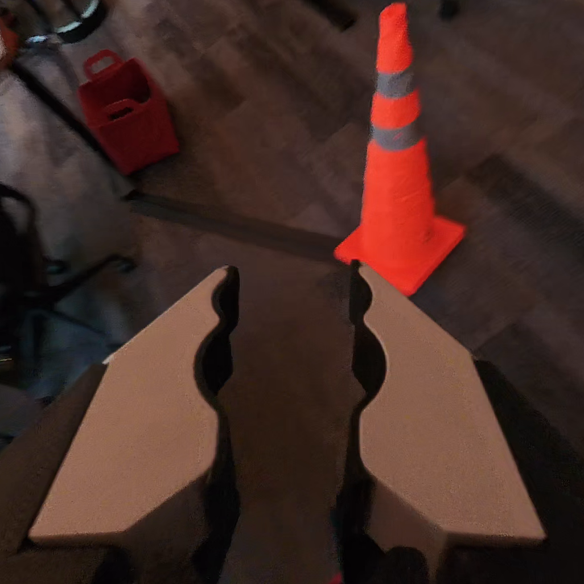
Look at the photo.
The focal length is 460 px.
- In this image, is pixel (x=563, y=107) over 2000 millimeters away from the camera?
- no
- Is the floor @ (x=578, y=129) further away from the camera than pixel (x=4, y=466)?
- yes
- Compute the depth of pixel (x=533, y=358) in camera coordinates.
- approx. 122.6 centimeters
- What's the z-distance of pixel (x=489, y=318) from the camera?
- approx. 131.2 centimeters
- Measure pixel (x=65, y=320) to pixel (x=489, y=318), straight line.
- approx. 146.0 centimeters
